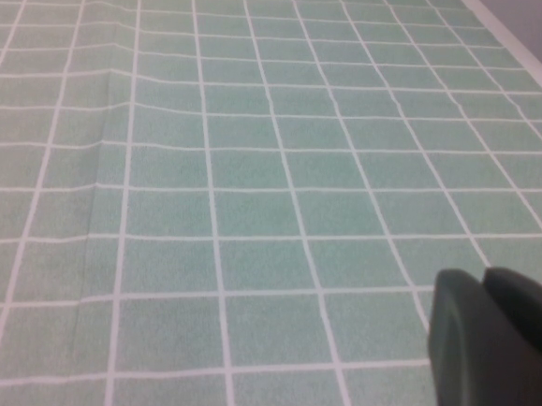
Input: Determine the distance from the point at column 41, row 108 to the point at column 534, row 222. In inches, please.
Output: 12.8
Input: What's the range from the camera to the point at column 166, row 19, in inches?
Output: 19.9
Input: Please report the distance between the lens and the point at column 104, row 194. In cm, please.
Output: 32.6
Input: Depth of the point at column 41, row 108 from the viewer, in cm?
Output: 38.2
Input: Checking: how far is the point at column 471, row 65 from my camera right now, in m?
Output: 0.504
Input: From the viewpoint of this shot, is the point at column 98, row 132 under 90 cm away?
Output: yes
